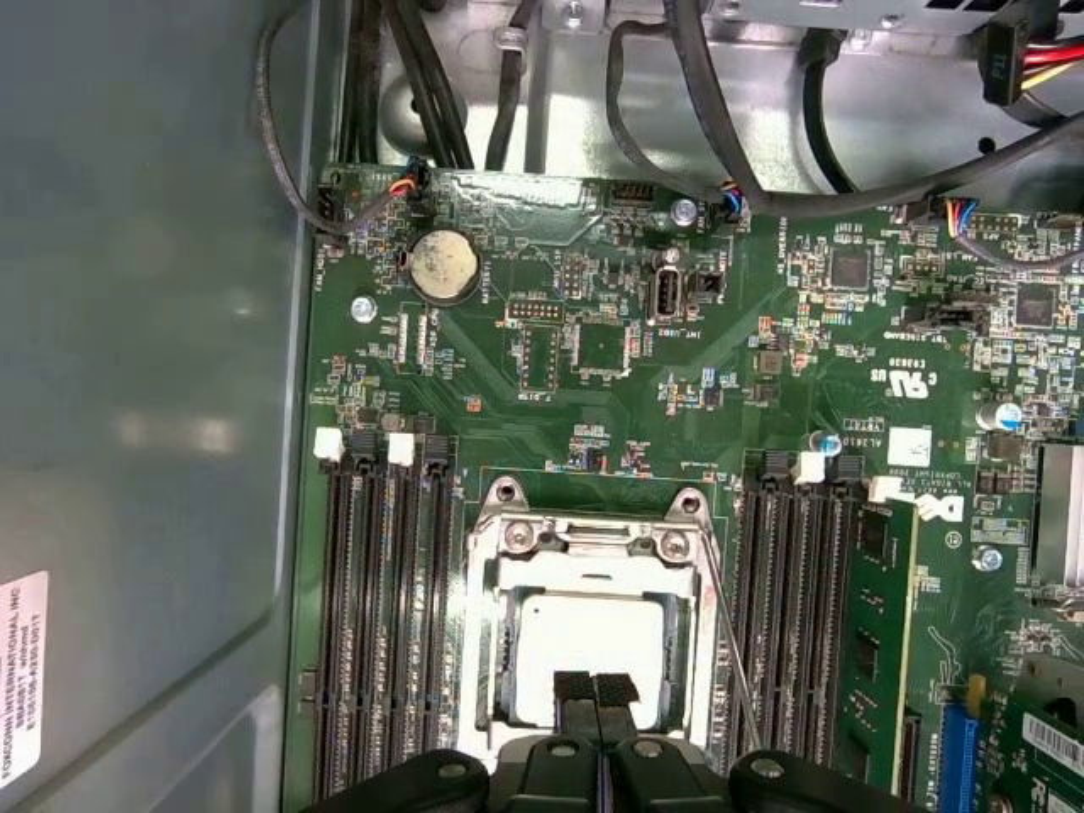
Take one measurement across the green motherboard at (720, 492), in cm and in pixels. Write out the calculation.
Real span ≈ 22.6 cm
Edge pixels: (301, 491), (1038, 493)
Span in the image = √((1038 − 301)² + (493 − 491)²) = 737 px
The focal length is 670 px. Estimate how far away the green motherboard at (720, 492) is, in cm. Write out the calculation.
Depth = focal length × real span ÷ span in the image = 670 × 22.6 ÷ 737 = 20.5 cm
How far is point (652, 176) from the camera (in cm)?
21.5
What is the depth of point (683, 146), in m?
0.217
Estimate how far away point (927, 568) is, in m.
0.205
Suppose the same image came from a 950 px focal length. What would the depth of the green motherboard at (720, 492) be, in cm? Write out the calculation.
Depth = focal length × real span ÷ span in the image = 950 × 22.6 ÷ 737 = 29.1 cm
